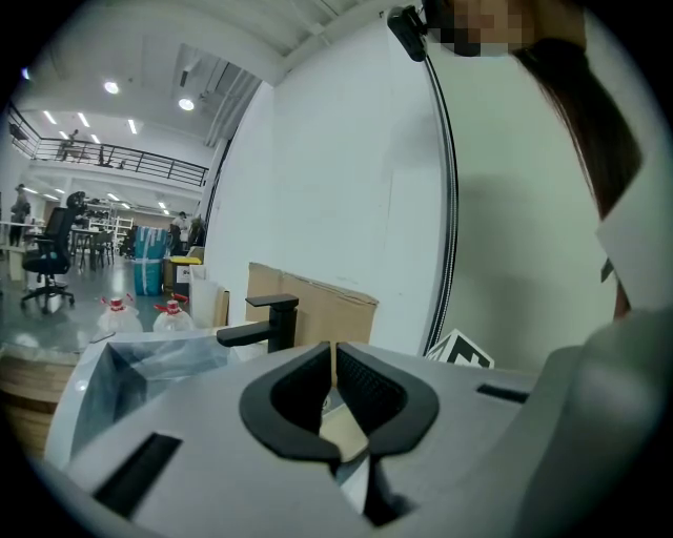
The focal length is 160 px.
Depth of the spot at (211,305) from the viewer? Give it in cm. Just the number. 102.2
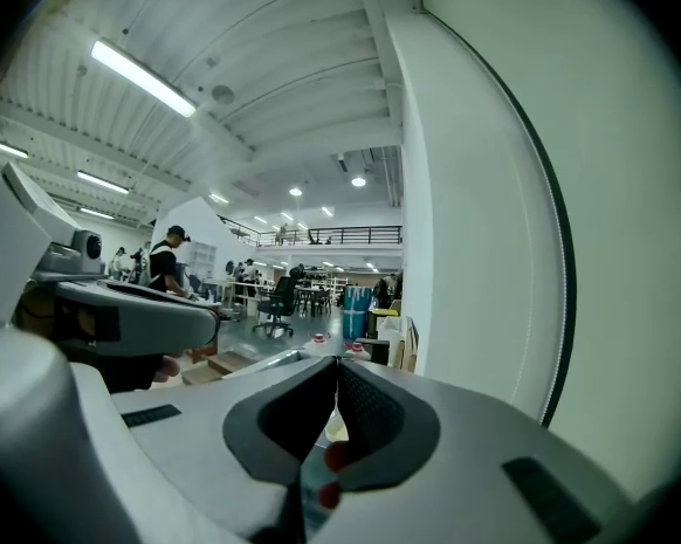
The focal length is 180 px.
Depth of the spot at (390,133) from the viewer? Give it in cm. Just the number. 151.1
